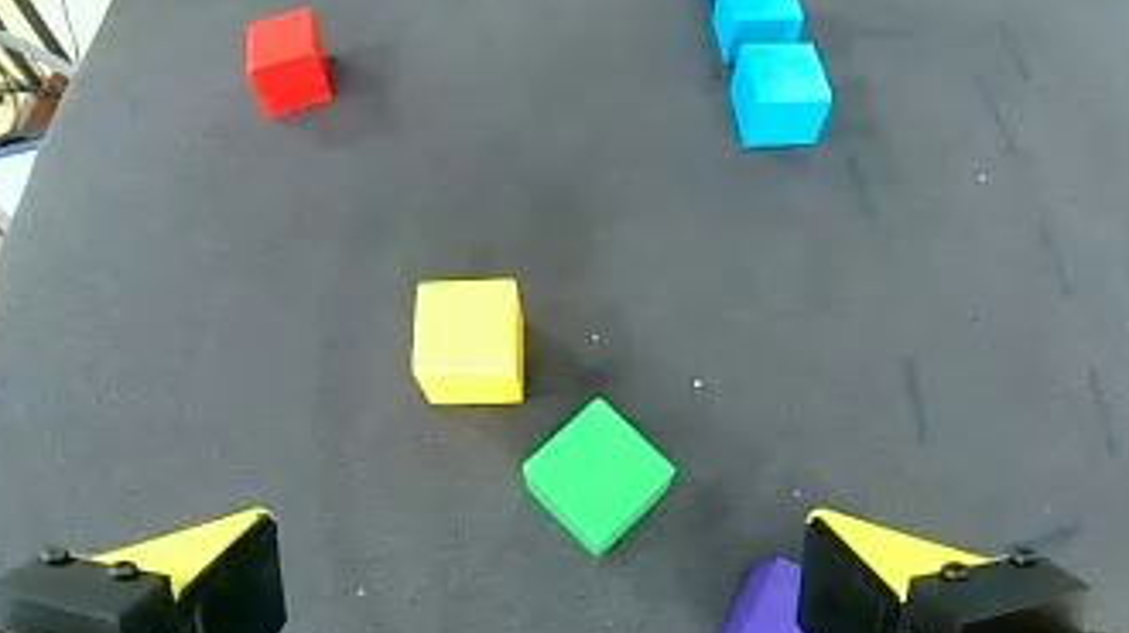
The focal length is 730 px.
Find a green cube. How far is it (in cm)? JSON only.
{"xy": [600, 473], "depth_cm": 18.8}
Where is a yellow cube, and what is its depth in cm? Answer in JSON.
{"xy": [463, 319], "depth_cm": 21.0}
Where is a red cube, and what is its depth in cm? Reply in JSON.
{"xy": [289, 70], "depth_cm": 27.5}
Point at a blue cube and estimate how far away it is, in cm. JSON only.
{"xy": [785, 90], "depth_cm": 25.1}
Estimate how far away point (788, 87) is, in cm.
25.2
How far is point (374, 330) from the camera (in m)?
0.244
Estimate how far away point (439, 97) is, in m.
0.293
